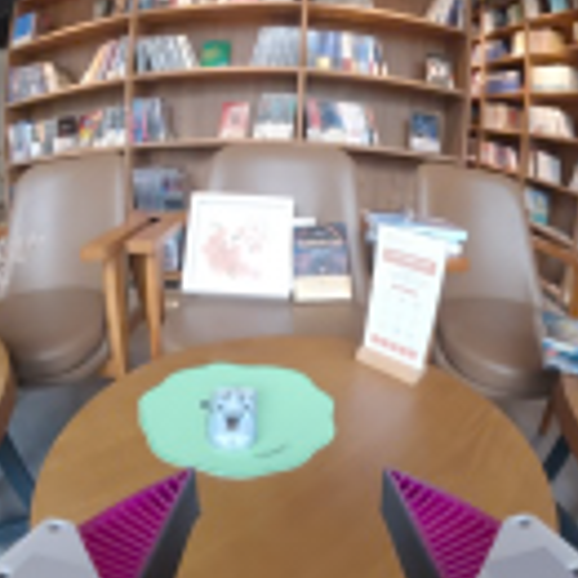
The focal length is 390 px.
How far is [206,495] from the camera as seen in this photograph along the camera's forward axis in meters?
0.353

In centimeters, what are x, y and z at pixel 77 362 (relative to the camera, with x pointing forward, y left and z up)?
(81.3, 50.1, -16.2)

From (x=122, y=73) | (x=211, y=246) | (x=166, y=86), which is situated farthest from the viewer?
(x=166, y=86)

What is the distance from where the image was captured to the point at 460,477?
380 millimetres

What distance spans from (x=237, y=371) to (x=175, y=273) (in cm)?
159.1

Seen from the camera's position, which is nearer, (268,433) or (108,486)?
(108,486)

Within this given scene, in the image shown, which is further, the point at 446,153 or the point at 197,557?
the point at 446,153

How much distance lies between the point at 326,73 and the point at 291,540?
1.957 meters

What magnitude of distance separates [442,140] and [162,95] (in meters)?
1.665

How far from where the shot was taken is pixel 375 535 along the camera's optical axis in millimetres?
313

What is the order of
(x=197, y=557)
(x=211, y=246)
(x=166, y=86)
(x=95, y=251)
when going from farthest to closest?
1. (x=166, y=86)
2. (x=211, y=246)
3. (x=95, y=251)
4. (x=197, y=557)

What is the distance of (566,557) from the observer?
0.061 meters

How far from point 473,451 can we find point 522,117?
3301mm

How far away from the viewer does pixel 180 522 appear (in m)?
0.114

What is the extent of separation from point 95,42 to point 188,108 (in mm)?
795

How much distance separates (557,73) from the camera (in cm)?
194.2

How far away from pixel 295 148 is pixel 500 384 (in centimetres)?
88.7

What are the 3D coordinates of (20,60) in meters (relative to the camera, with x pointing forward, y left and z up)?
(1.611, 1.660, 1.490)

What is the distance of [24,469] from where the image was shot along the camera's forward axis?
1.934 ft

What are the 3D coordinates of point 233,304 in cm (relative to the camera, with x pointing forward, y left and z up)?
(100.4, 14.4, -3.9)

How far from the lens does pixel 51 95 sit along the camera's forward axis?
166.2cm

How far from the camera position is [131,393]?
1.634ft

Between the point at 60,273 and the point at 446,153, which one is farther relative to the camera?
the point at 446,153
